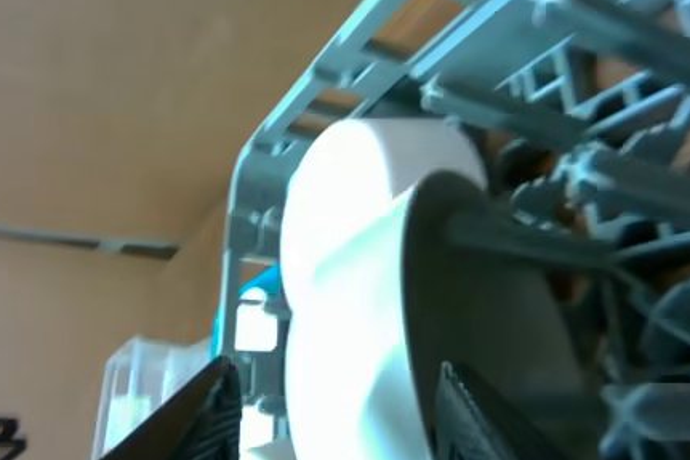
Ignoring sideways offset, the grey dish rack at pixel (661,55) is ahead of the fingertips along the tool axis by 8.7 centimetres.
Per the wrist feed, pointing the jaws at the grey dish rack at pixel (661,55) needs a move up.
